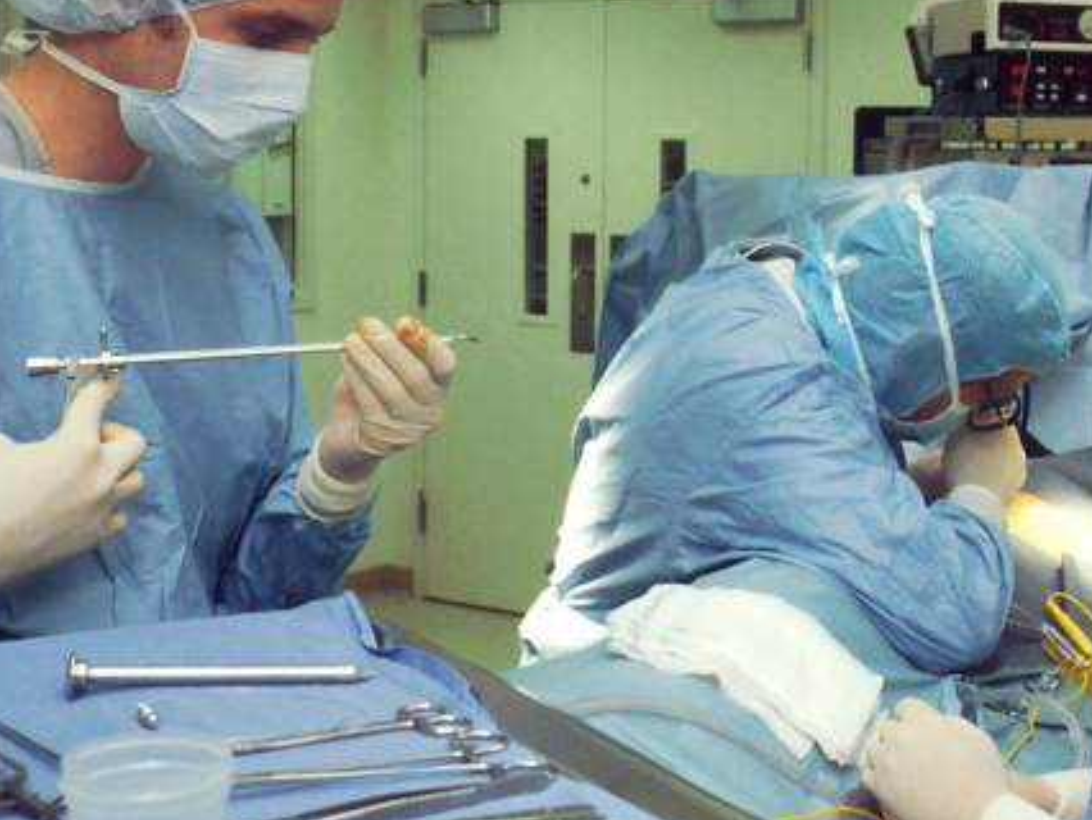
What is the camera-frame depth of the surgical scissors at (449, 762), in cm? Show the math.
Opposite edges: (234, 774), (492, 756)
Real span parallel to the image plane ~ 14.8 cm
Apparent span = sqrt((492 - 234)**2 + (774 - 756)**2) = 259 px
Focal length ~ 1480 px
Distance from the camera = focal length * real span / apparent span = 1480 * 14.8 / 259 = 84.6 cm
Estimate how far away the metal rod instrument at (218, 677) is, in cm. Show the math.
Opposite edges: (66, 677), (371, 677)
Real span parallel to the image plane ~ 19.5 cm
Apparent span = 371 - 66 = 305 px
Distance from the camera = focal length * real span / apparent span = 1480 * 19.5 / 305 = 94.6 cm
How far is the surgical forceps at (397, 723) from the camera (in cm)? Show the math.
Opposite edges: (231, 742), (472, 720)
Real span parallel to the image plane ~ 14.8 cm
Apparent span = sqrt((472 - 231)**2 + (742 - 720)**2) = 242 px
Distance from the camera = focal length * real span / apparent span = 1480 * 14.8 / 242 = 90.5 cm
